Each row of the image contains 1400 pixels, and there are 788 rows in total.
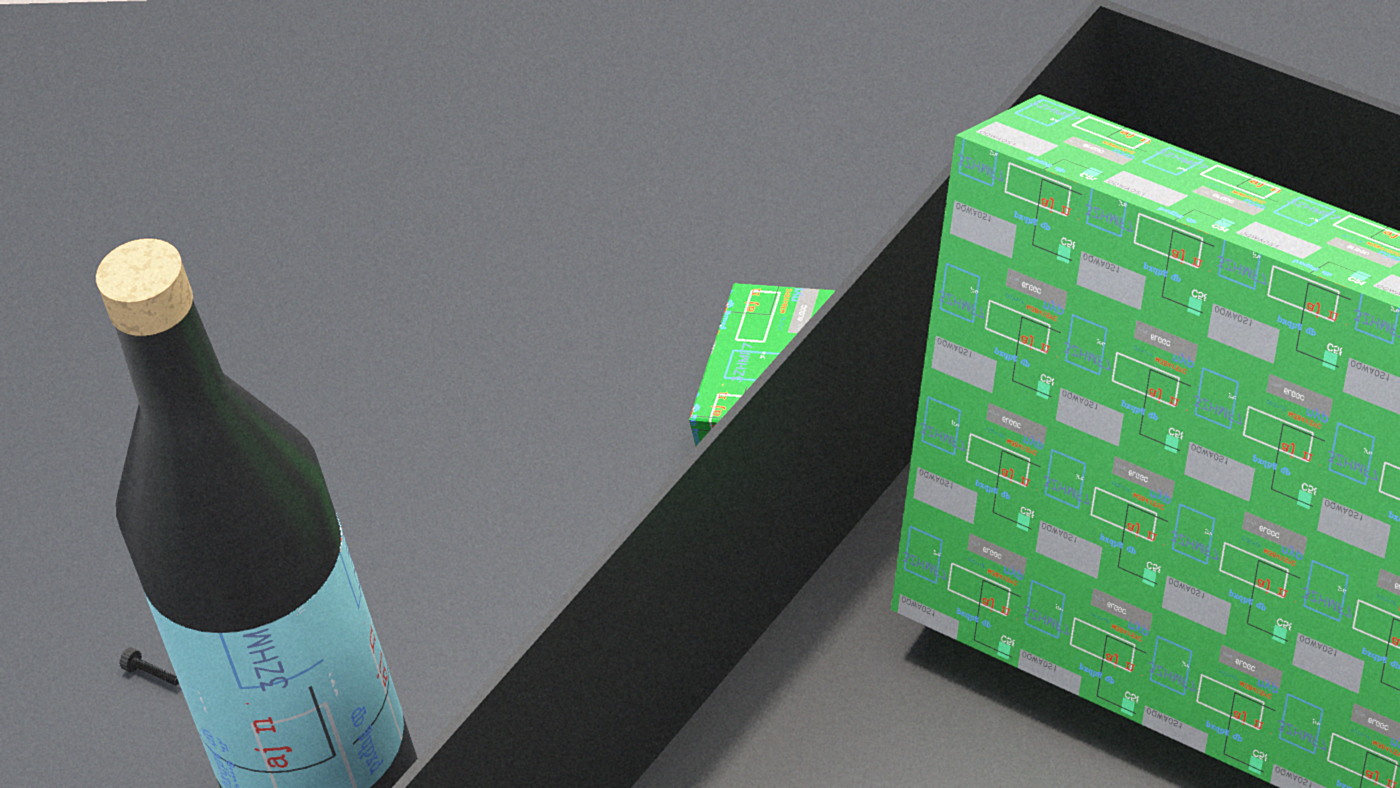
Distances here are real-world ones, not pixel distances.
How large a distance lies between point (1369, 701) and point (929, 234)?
276 millimetres

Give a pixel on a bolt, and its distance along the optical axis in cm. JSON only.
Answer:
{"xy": [136, 661], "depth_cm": 184.2}

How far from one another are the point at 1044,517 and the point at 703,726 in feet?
0.547

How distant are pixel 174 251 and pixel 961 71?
537 mm

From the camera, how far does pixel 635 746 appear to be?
5.743 feet

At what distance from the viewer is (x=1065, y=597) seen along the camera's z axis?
1.713 m

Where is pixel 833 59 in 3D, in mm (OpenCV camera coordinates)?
(60, -149, 2026)

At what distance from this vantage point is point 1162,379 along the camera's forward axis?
165.3cm

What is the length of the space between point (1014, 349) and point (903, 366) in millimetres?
132

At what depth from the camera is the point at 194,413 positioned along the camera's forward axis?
1.599 metres

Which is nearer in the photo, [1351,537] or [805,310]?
[1351,537]

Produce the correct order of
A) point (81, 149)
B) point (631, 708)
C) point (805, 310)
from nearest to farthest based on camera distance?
1. point (631, 708)
2. point (805, 310)
3. point (81, 149)

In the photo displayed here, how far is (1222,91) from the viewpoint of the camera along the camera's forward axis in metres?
1.833

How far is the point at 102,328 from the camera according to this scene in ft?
6.513

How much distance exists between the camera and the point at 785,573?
5.901ft

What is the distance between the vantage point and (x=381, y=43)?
2.082 metres

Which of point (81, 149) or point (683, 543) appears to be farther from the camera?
point (81, 149)

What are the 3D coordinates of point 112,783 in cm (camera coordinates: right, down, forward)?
(-23.4, 15.5, 180.9)
